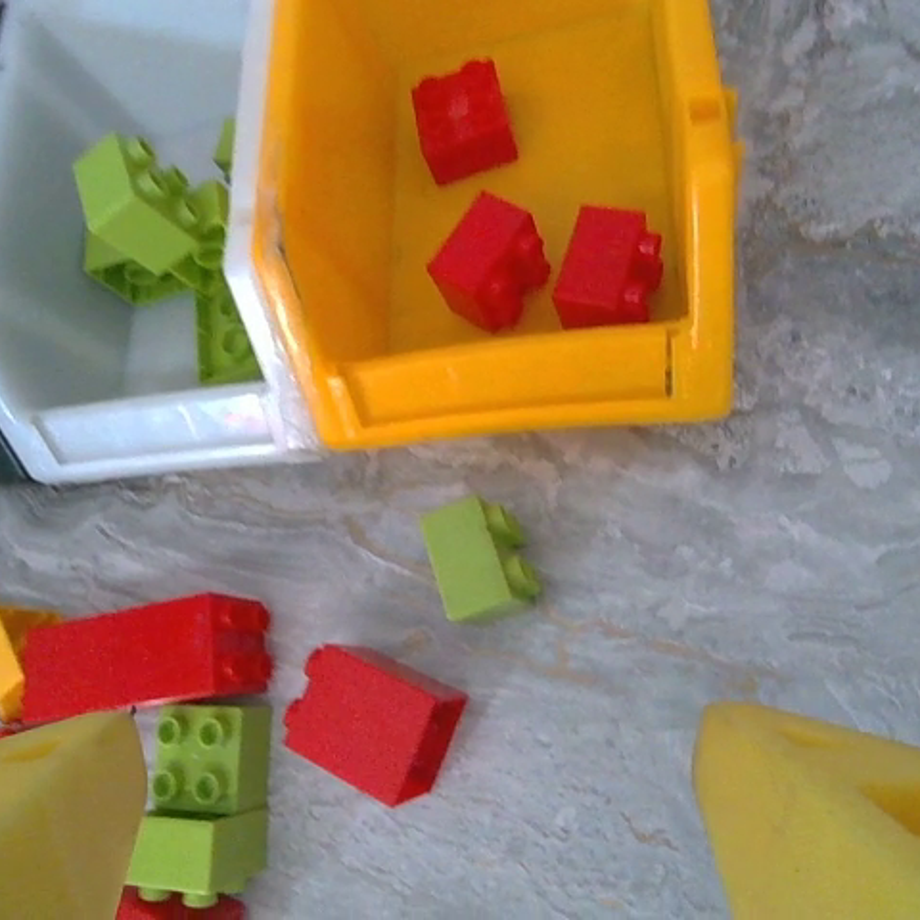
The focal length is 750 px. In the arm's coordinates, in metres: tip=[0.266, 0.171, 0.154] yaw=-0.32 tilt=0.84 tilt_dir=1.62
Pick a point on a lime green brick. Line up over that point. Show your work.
Lime green brick: pixel (474, 537)
Going straight down, the gripper lands at: (598, 726)
Gap right in the image ~ -0.024 m
Gap up in the image ~ 0.051 m
Image right, in the arm's axes = (cos(yaw), sin(yaw)) = (cos(-0.32), sin(-0.32)) = (0.949, -0.315)
Image up, in the arm's axes = (-sin(yaw), cos(yaw)) = (0.315, 0.949)
Move = gap right * image right + gap up * image up = -0.024 * (0.949, -0.315) + 0.051 * (0.315, 0.949) = (-0.007, 0.056) m
New position = tip + move = (0.266, 0.171) + (-0.007, 0.056) = (0.259, 0.227) m
Distance to move = sqrt((-0.007)**2 + 0.056**2) = 0.056 m
Already lined up (within 0.02 m)? 0.056 >= 0.02, so no
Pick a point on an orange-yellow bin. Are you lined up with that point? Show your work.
Orange-yellow bin: pixel (623, 110)
Going straight down, the gripper lands at: (598, 726)
Gap right in the image ~ 0.030 m
Gap up in the image ~ 0.205 m
Image right, in the arm's axes = (cos(yaw), sin(yaw)) = (cos(-0.32), sin(-0.32)) = (0.949, -0.315)
Image up, in the arm's axes = (-sin(yaw), cos(yaw)) = (0.315, 0.949)
Move = gap right * image right + gap up * image up = 0.030 * (0.949, -0.315) + 0.205 * (0.315, 0.949) = (0.093, 0.185) m
New position = tip + move = (0.266, 0.171) + (0.093, 0.185) = (0.359, 0.356) m
Distance to move = sqrt(0.093**2 + 0.185**2) = 0.207 m
Lined up (within 0.02 m)? 0.207 >= 0.02, so no
